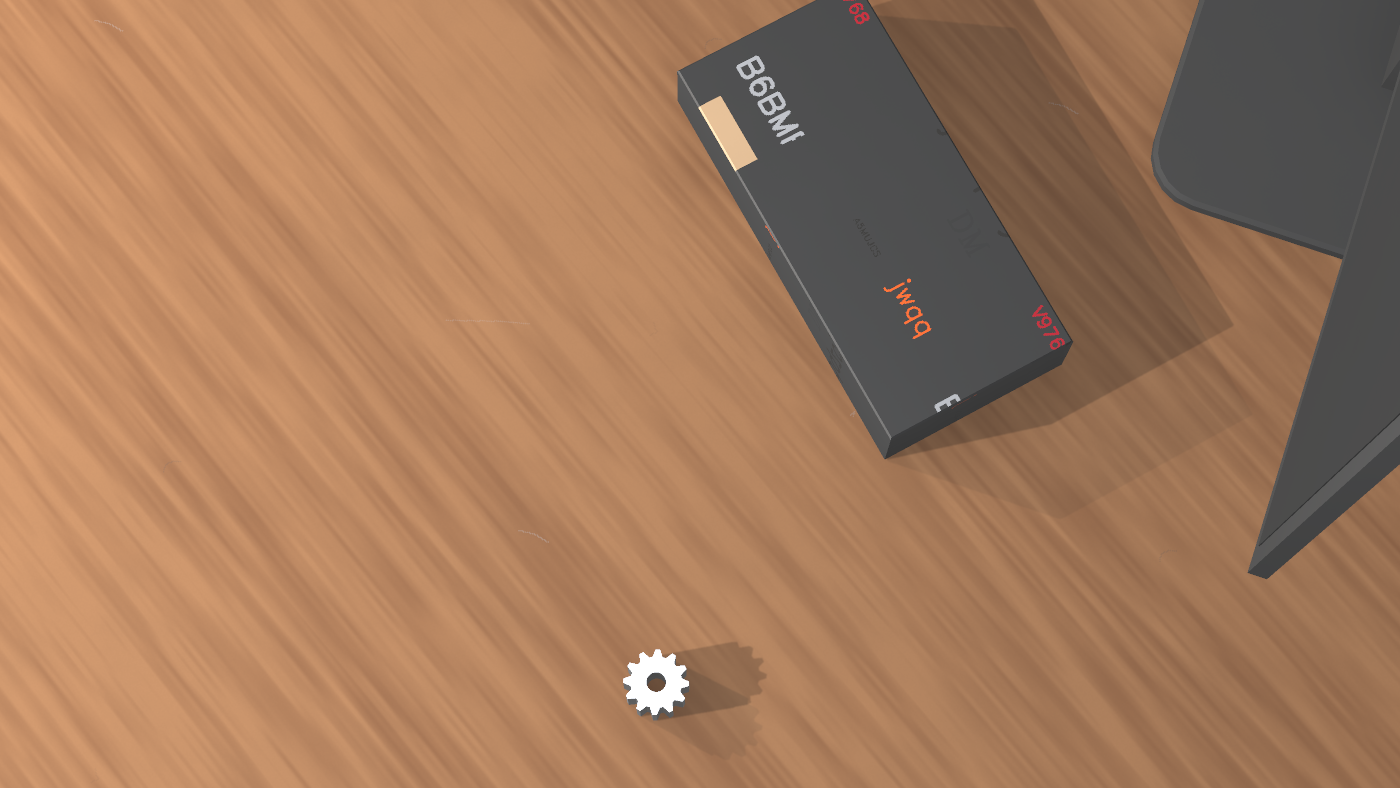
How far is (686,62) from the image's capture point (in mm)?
1255

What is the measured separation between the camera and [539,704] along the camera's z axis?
3.879ft

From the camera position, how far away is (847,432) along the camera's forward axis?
47.72 inches

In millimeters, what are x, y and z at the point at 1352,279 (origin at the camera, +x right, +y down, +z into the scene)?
(253, -44, 1050)

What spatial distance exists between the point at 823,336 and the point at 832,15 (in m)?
0.146

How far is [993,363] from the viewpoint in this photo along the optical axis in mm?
1178

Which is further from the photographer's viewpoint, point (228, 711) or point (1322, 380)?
point (228, 711)

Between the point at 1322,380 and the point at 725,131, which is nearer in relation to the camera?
the point at 1322,380

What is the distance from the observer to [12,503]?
1.204 m

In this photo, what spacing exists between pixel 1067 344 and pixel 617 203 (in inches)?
8.52

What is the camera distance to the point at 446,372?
121.9 centimetres

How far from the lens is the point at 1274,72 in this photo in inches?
48.96

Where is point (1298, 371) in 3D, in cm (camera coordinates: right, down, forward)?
(27.0, -1.0, 121.9)

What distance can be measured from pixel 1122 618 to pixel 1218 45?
27.0 cm

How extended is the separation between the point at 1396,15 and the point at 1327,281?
131 mm

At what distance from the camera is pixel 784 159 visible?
120.1 cm
